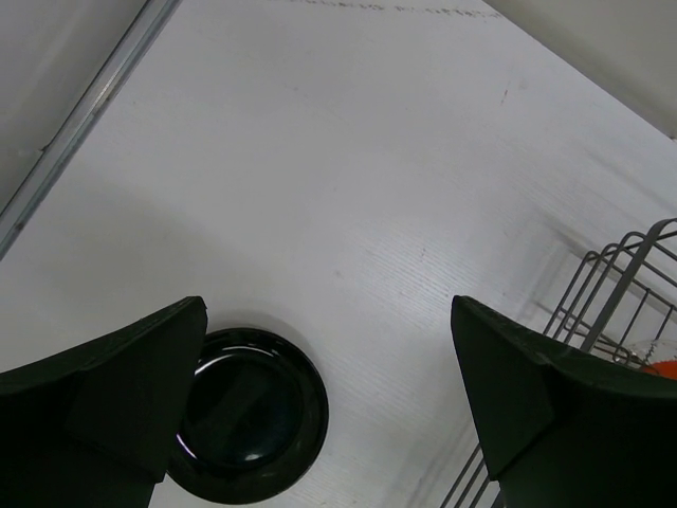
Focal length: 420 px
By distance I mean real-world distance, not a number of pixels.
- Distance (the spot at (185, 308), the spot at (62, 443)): 5.9 cm
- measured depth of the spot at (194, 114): 36.4 cm
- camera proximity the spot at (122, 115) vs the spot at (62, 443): the spot at (62, 443)
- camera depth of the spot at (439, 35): 39.0 cm
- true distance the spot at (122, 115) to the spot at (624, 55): 45.9 cm
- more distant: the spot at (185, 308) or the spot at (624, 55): the spot at (624, 55)
